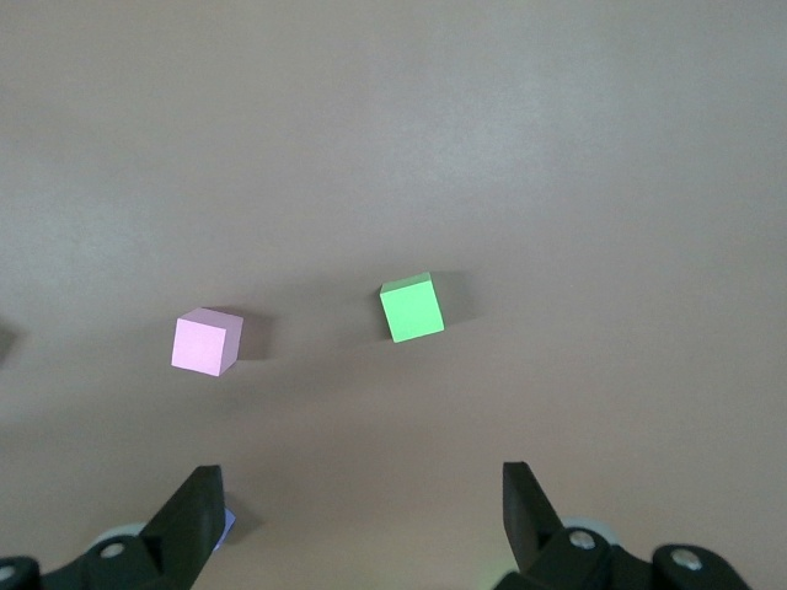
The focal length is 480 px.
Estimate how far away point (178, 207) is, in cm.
58.9
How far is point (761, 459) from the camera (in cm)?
62.0
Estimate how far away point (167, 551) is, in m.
0.114
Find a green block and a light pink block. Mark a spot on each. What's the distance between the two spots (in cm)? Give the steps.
Green block: at (411, 306), depth ≈ 54.1 cm
Light pink block: at (205, 347), depth ≈ 55.5 cm
Difference in the image plane ≈ 24.4 cm
Depth difference = 55.5 - 54.1 = 1.4 cm
Total distance = √(difference in the image plane² + depth difference²) = √(24.4² + 1.4²) = 24.4 cm
